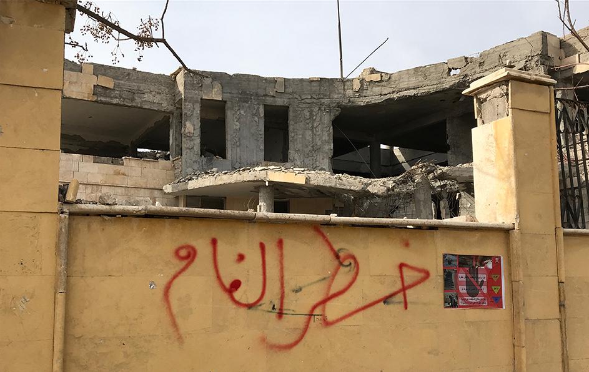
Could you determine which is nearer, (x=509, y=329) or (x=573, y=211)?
(x=509, y=329)

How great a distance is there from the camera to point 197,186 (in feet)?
54.7

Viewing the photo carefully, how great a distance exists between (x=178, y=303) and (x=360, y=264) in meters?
1.97

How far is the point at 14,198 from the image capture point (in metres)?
4.92

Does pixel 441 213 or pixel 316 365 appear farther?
pixel 441 213

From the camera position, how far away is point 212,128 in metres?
22.2

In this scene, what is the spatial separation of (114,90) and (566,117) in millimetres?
12435

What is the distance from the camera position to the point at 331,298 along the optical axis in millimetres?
6211

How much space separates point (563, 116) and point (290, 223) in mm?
11211

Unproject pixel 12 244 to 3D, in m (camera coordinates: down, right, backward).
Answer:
(0.47, -2.27, -4.87)

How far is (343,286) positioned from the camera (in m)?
6.28

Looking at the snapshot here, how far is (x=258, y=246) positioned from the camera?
596 cm

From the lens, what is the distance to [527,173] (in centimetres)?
735

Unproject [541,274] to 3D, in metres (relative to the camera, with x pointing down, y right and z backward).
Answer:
(1.07, 2.98, -7.32)

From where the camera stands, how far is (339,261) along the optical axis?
630 centimetres

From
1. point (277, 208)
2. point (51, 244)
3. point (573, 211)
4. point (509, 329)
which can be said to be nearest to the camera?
point (51, 244)

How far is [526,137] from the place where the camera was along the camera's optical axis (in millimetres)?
7420

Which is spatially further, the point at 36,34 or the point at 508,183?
the point at 508,183

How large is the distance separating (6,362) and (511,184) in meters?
5.64

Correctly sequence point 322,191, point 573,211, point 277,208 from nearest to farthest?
point 573,211 < point 322,191 < point 277,208

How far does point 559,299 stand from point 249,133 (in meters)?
12.9

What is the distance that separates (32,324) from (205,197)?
1421 cm

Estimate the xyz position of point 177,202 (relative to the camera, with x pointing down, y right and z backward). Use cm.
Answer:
(50, -353, -1831)
